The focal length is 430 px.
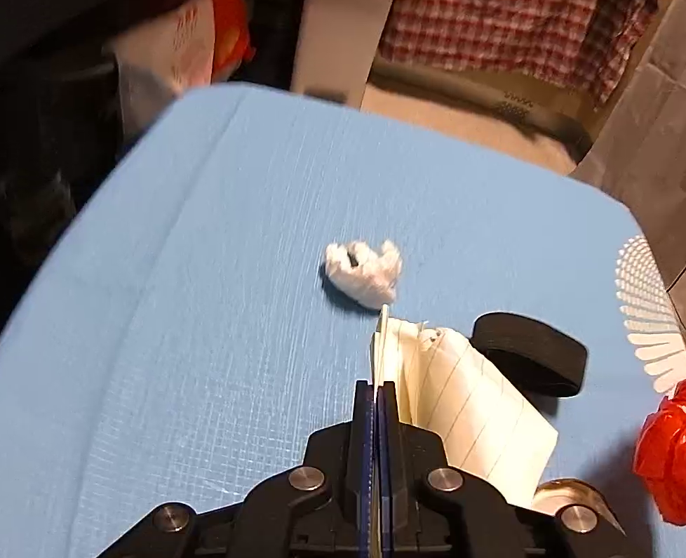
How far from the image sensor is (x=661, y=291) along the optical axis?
1.018 feet

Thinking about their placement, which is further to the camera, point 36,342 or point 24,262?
point 24,262

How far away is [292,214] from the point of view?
10.77 inches

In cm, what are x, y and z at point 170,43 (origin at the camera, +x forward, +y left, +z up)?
(40.9, 20.0, 26.5)

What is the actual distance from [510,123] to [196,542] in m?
1.287

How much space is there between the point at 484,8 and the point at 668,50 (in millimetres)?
449

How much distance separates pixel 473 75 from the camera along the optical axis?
3.458ft

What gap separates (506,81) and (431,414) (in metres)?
1.183

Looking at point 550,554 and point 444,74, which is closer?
point 550,554

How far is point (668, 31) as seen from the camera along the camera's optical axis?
2.106 feet

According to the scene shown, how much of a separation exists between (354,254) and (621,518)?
0.220m

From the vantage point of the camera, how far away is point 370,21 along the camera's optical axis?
2.447 feet

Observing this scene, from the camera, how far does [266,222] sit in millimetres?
264

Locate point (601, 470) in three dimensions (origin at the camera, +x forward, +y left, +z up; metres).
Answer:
(0.199, -0.148, -0.111)

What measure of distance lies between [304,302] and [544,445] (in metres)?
0.153

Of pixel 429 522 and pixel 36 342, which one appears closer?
pixel 429 522

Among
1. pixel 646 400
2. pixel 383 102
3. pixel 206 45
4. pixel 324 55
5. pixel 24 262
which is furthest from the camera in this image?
pixel 383 102

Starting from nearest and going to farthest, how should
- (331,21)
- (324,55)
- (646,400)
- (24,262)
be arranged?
1. (646,400)
2. (24,262)
3. (331,21)
4. (324,55)

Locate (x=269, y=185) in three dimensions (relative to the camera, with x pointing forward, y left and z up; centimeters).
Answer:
(28.6, 5.0, 6.3)

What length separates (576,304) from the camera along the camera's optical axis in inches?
10.95

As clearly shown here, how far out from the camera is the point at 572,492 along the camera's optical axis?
0.605ft

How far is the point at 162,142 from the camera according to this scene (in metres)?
0.294

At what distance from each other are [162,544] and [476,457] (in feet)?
0.266
